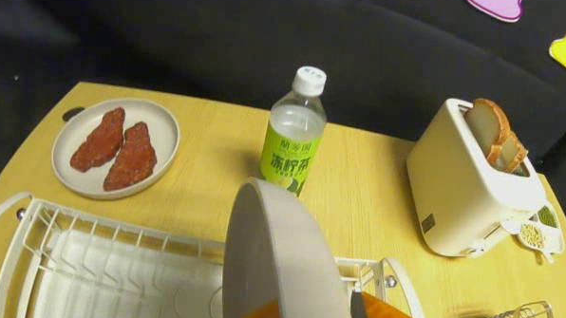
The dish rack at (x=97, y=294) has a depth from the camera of 26 centimetres.
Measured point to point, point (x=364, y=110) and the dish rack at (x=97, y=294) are 59 centimetres apart.
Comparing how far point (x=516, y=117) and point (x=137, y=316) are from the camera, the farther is point (x=516, y=117).
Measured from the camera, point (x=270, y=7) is 46 centimetres away.
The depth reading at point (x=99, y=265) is 28 centimetres.
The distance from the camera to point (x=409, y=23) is 47 centimetres.
